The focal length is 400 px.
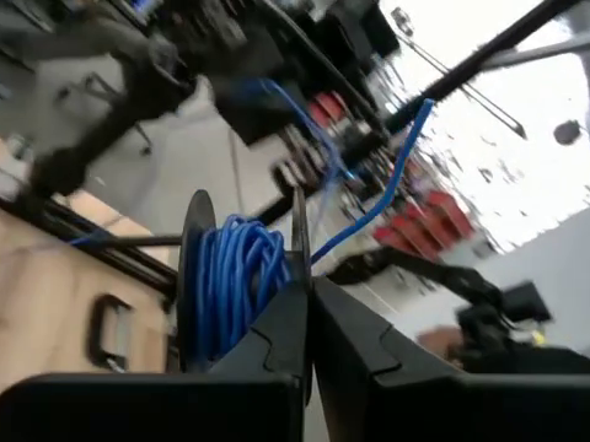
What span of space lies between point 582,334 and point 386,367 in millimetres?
3608

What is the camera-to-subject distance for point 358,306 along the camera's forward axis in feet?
0.28

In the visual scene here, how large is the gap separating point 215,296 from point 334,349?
53 millimetres

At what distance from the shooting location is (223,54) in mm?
304

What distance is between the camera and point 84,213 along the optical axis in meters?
0.82

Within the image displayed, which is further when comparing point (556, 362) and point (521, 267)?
point (521, 267)

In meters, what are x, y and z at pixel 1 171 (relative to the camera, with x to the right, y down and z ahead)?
(-0.543, -0.092, 0.697)

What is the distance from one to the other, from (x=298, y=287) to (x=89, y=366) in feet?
2.30

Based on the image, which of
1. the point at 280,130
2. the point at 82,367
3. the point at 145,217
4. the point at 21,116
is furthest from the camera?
the point at 145,217

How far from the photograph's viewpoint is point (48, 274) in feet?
2.26

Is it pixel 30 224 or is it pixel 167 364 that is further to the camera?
pixel 167 364

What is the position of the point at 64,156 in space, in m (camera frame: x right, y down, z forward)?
(-0.398, -0.111, 0.659)

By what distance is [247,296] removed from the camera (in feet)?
0.38

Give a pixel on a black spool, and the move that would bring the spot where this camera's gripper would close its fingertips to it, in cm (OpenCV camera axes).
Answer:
(230,289), offset (-2.2, 0.0, 0.8)

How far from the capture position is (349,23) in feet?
1.07

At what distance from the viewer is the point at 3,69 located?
199.4cm

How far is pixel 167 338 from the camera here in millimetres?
846

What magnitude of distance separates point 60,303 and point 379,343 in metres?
0.76
